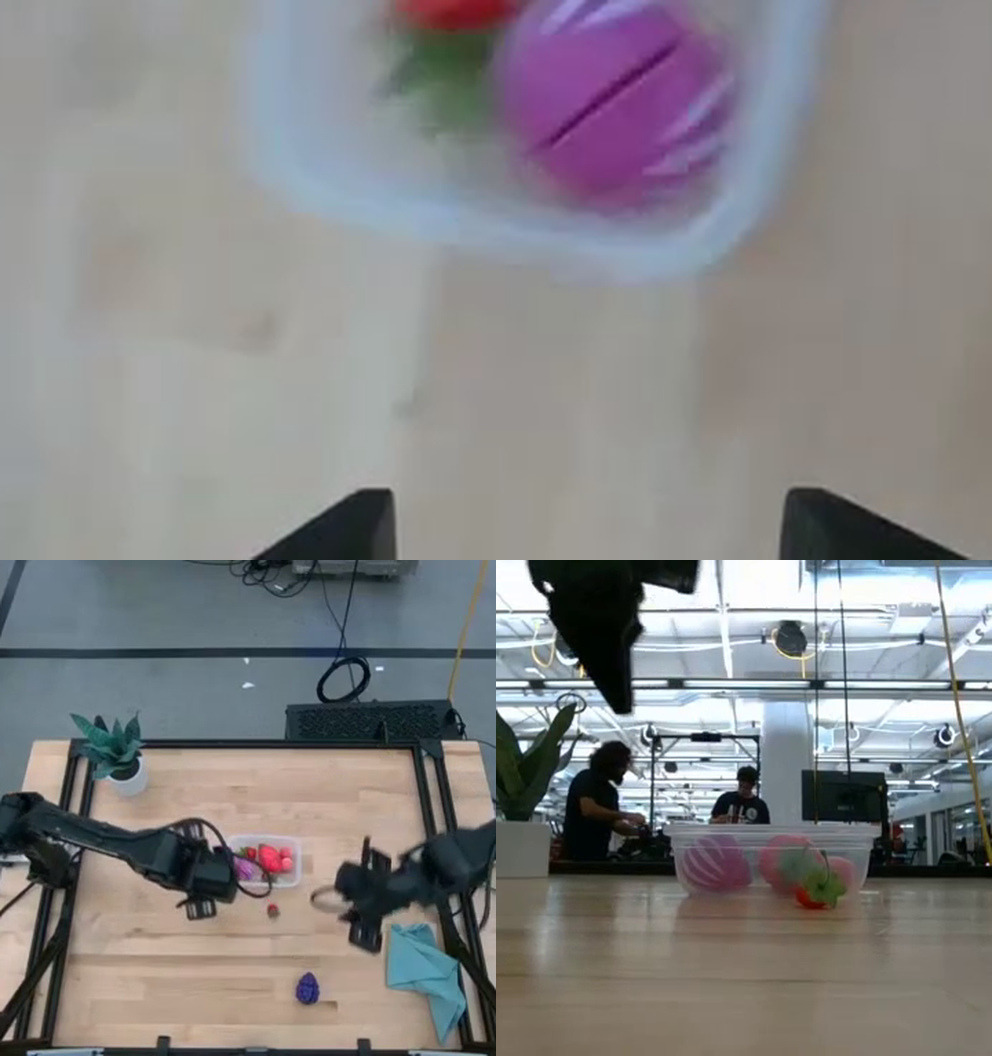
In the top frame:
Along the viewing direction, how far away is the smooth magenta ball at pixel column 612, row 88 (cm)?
20.0 cm
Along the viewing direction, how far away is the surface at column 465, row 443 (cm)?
26.1 cm
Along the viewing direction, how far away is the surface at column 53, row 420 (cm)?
30.6 cm
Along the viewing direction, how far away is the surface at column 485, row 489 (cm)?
25.9 cm
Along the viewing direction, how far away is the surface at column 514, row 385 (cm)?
25.7 cm
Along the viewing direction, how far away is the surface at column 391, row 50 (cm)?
26.8 cm
